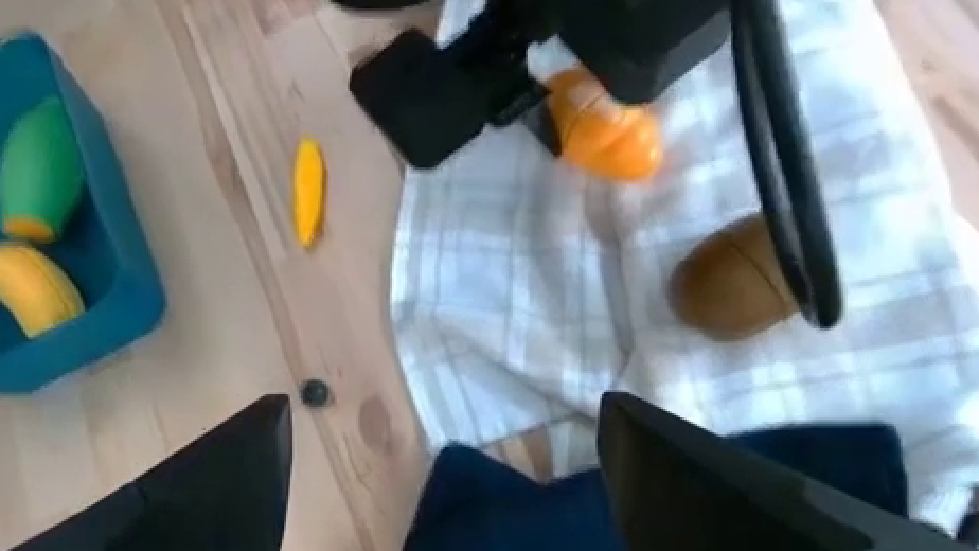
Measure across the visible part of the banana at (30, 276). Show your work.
Real span ≈ 3.5 cm
Opposite edges: (6, 305), (47, 257)
Span in pixels = √((47 − 6)² + (305 − 257)²) = 63 px
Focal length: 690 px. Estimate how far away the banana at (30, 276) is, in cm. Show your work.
Distance from the camera = focal length × real span ÷ span in pixels = 690 × 3.5 ÷ 63 = 38.3 cm
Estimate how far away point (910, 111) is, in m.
0.328
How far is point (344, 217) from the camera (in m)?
0.397
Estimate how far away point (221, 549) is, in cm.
7.2
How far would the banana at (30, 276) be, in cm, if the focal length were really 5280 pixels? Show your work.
Distance from the camera = focal length × real span ÷ span in pixels = 5280 × 3.5 ÷ 63 = 293.3 cm
